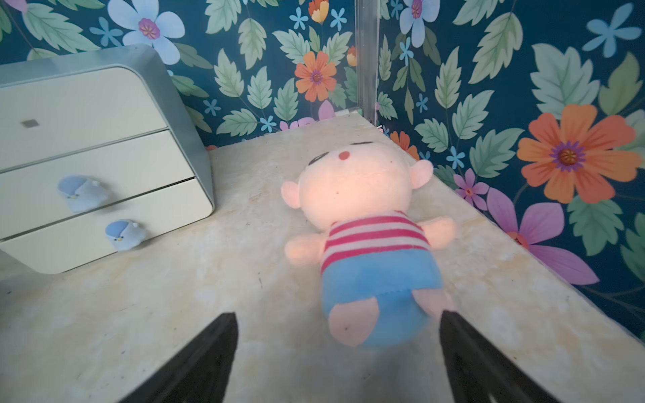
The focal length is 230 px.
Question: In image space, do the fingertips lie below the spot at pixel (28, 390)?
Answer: No.

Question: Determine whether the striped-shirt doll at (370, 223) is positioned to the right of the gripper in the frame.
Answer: yes

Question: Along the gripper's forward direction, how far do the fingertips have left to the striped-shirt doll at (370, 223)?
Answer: I'd say 0.082 m.

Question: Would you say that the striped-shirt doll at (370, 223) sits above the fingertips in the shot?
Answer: Yes.

